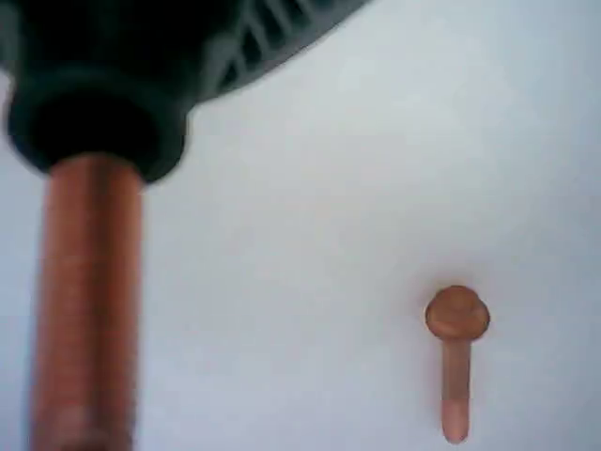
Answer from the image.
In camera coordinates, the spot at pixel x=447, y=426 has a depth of 20.1 cm.
